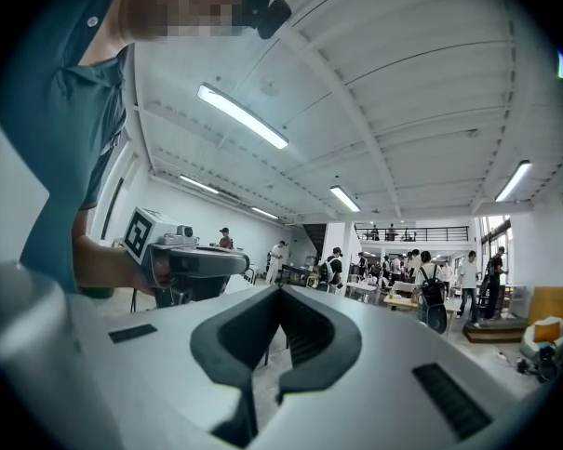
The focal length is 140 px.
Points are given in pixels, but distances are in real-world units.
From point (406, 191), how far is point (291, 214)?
344.1 cm

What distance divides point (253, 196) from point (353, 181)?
9.628 feet

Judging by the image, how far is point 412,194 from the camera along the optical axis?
2.268 metres

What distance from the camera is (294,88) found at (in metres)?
1.078

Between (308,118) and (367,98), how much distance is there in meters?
0.708

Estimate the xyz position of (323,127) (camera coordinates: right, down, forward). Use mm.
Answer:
(531, -1228, 1511)

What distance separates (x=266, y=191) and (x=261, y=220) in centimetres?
163.4

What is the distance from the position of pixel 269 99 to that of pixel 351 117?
92.5 cm

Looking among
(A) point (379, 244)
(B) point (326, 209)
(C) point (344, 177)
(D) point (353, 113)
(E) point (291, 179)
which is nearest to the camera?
(D) point (353, 113)

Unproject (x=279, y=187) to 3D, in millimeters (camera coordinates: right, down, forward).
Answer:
(-49, -980, 3563)

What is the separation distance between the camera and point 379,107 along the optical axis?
99.8 cm

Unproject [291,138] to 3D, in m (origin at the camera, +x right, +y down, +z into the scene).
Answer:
(0.147, -1.252, 1.811)

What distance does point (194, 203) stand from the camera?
14.075ft

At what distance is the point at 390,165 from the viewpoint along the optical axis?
1758mm

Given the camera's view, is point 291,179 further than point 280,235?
No

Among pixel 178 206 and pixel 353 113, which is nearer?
pixel 353 113

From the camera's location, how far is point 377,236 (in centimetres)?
577.5

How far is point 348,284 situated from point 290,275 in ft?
7.158

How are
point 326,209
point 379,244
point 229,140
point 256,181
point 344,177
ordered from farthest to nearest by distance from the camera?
point 379,244 > point 326,209 > point 256,181 > point 344,177 > point 229,140

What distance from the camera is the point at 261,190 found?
3.960 metres

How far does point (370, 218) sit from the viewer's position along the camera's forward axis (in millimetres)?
3659

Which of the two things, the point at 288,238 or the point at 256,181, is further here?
the point at 288,238

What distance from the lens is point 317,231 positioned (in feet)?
17.152
